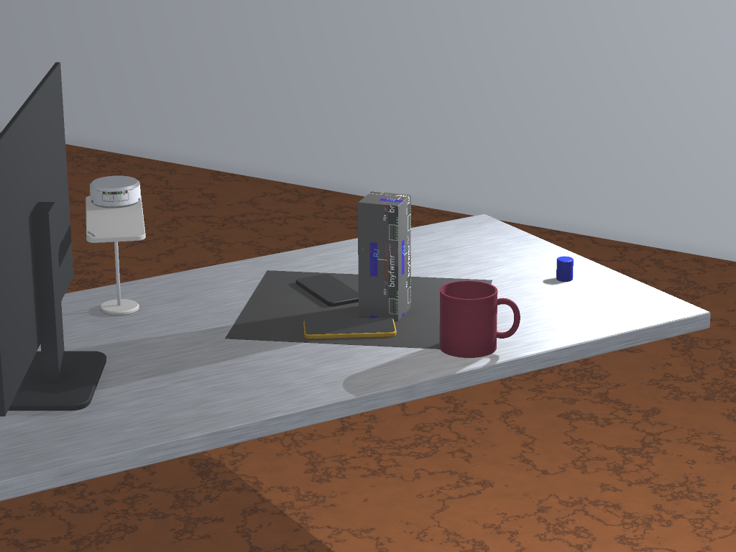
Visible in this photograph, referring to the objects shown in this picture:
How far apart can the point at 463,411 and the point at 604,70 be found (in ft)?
5.24

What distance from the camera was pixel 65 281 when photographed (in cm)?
298.0

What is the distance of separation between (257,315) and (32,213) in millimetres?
521

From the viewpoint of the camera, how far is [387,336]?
2.98 metres

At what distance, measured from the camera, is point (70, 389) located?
2754 millimetres

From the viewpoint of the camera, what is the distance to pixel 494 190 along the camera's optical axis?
6093mm

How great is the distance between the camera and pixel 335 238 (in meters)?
5.94

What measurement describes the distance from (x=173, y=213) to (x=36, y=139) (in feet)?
11.39

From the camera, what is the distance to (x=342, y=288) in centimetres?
318.4

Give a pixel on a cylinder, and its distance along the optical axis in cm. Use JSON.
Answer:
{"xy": [564, 269], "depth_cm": 322.8}

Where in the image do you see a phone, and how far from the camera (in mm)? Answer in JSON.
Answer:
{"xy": [328, 290], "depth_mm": 3178}

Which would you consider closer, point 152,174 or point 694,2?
point 694,2

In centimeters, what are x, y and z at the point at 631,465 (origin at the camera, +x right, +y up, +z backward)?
(61.4, -44.2, -428.6)

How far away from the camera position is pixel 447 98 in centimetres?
609.0

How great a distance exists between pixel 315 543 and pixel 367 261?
3.525 feet

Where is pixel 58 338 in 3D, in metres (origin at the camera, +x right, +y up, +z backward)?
(-0.466, -0.095, -2.769)

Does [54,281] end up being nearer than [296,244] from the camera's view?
Yes

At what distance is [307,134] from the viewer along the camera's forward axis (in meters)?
6.44

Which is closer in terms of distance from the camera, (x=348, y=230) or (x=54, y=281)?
(x=54, y=281)
